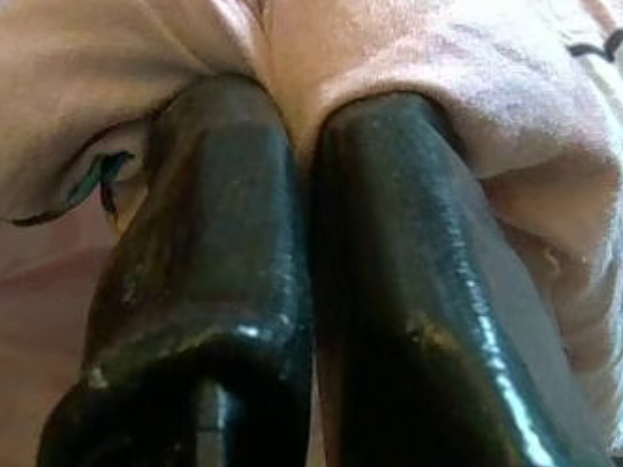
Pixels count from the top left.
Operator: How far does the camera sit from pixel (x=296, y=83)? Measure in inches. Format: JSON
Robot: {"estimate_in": 3.5}
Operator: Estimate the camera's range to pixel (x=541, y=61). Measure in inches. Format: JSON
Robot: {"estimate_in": 3.7}
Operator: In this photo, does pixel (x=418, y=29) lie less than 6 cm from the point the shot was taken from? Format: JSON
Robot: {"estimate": false}
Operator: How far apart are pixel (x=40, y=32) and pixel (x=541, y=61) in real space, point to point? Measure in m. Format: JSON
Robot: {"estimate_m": 0.064}
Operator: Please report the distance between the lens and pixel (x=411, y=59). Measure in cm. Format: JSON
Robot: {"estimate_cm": 8.5}
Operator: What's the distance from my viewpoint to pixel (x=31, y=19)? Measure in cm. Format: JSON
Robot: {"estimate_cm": 9.2}
